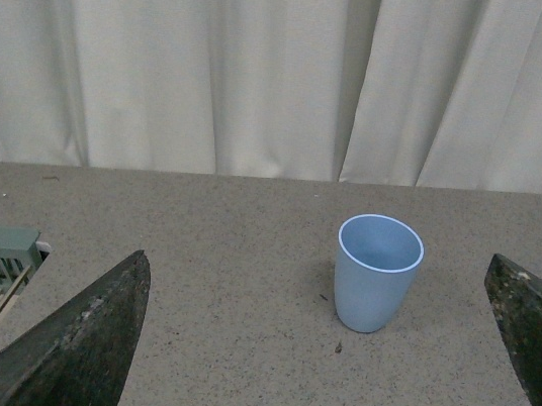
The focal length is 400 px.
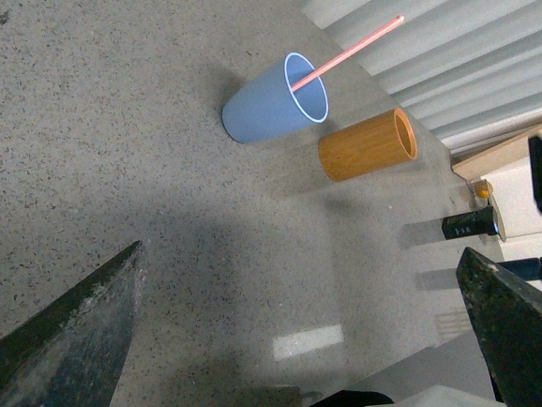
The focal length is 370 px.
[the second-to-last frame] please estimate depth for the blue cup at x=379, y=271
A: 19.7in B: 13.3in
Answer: B: 13.3in
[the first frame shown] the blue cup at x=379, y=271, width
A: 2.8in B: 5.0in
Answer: A: 2.8in
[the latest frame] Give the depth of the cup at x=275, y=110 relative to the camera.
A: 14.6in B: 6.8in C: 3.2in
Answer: A: 14.6in
